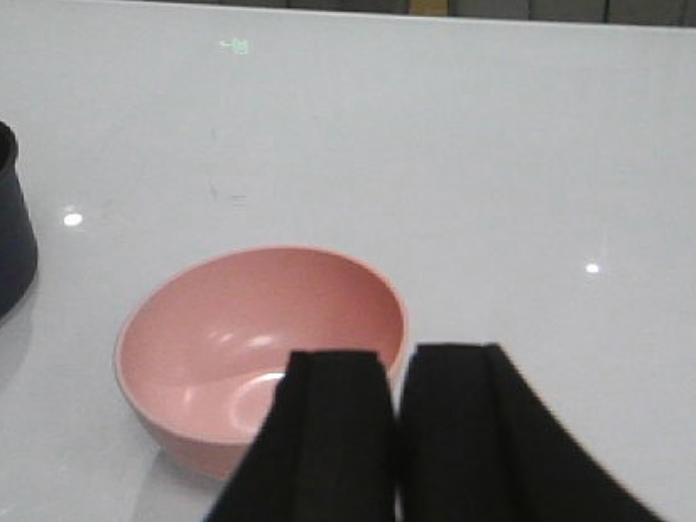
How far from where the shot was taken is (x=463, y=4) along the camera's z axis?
3.908ft

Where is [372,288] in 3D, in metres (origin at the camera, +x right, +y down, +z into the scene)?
(0.012, 0.013, 0.418)

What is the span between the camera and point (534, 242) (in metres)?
0.54

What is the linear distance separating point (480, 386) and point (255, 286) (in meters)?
0.35

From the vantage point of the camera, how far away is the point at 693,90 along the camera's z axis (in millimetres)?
704

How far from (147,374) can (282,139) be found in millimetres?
313

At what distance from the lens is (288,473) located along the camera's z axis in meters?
0.09

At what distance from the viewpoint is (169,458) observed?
0.41 metres

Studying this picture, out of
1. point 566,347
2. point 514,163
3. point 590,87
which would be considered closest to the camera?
point 566,347

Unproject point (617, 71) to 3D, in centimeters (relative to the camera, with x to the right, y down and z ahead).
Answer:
(24.7, -17.3, 74.4)

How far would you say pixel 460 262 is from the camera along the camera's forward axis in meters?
0.52

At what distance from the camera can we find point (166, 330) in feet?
1.36

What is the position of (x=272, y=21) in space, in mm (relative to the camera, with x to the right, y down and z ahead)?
(-82, -262, 893)

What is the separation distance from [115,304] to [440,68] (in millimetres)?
404

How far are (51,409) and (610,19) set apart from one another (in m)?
1.06

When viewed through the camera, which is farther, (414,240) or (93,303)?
(414,240)

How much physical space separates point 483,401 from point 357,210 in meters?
0.48

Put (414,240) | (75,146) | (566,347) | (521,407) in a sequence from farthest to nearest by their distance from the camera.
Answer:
(75,146), (414,240), (566,347), (521,407)

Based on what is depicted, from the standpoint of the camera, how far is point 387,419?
3.80 inches

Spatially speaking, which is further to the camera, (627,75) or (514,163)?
(627,75)

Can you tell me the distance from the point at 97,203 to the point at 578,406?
36.3cm

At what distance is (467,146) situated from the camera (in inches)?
25.42

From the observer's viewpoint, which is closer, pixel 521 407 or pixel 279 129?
pixel 521 407
